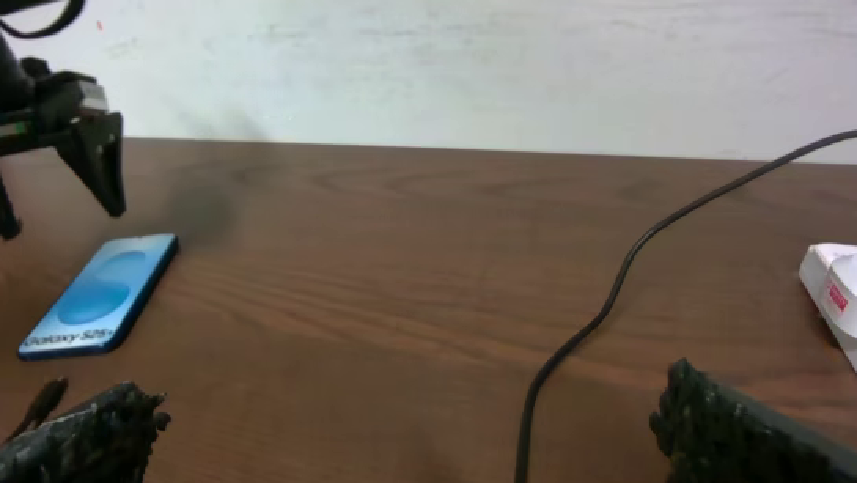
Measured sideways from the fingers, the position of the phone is 0.233 m left.
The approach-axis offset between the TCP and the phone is 0.246 m.
